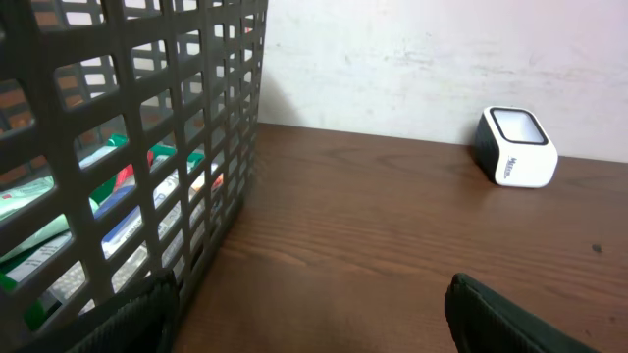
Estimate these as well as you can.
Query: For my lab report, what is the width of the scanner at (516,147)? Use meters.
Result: 0.127 m
